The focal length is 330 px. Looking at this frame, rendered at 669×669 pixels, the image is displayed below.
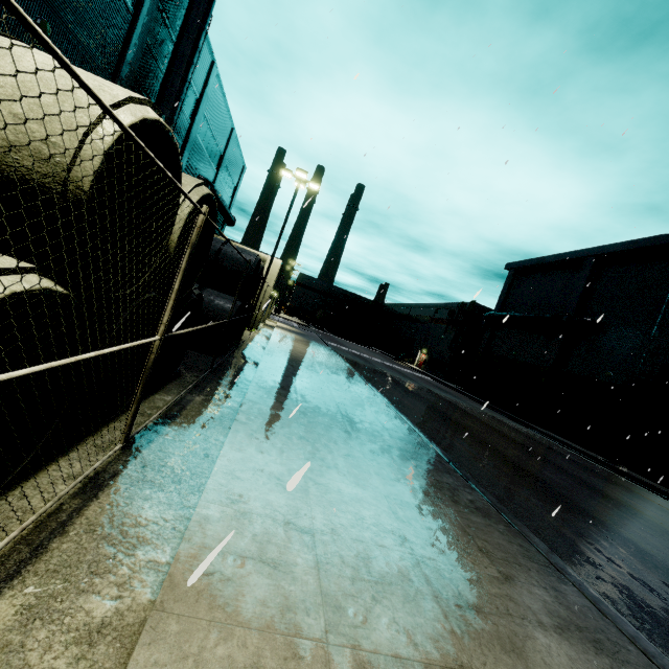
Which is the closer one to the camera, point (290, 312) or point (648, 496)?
point (648, 496)

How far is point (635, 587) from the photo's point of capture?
571 cm

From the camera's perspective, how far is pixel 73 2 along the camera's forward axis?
416 inches

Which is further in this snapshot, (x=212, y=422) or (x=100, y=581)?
(x=212, y=422)

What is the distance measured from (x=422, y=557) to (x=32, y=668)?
11.3 feet

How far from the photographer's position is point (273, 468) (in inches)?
183

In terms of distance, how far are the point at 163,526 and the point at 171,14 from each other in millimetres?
21561

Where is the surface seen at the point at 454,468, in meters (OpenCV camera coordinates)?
(2.75, 3.09, 7.68)

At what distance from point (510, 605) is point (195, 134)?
1053 inches

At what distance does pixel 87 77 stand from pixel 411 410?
46.9ft

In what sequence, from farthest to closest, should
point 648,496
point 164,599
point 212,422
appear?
point 648,496 > point 212,422 > point 164,599

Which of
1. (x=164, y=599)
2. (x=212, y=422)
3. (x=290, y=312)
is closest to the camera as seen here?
(x=164, y=599)

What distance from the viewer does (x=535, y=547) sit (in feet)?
17.1

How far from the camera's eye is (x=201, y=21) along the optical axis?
15.4m

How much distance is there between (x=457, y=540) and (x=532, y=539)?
182cm

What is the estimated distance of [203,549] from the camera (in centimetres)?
286

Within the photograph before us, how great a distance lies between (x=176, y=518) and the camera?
132 inches

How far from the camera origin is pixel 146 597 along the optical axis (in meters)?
2.48

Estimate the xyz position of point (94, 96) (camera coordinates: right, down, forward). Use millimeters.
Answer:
(-1241, -1230, 1730)

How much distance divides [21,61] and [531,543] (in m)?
8.18

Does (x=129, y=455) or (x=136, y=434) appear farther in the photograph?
(x=136, y=434)

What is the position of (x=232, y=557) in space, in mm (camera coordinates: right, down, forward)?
(-880, 1926, 2887)

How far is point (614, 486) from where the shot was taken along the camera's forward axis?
14461 mm
